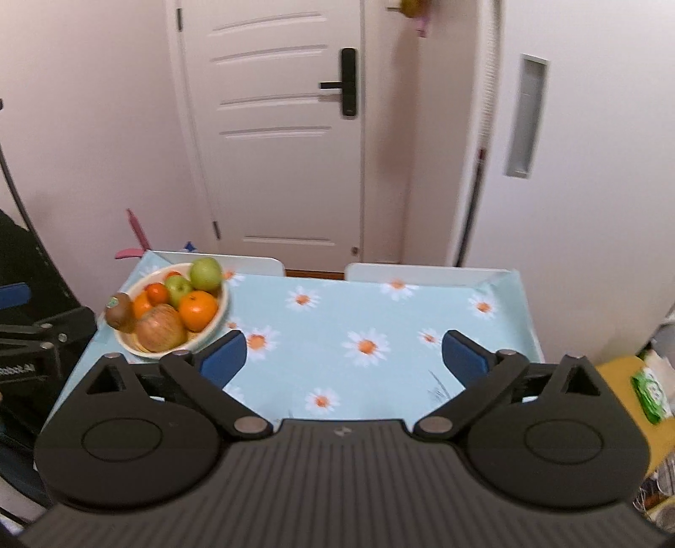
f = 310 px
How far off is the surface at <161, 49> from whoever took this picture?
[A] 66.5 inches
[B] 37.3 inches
[B]
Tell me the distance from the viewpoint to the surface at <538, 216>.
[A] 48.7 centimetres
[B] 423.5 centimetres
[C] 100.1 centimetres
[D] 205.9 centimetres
[A]
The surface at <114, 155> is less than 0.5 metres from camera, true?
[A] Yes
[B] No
[B]
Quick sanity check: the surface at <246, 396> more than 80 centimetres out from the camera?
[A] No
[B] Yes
[A]
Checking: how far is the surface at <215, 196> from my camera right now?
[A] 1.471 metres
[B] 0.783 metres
[A]
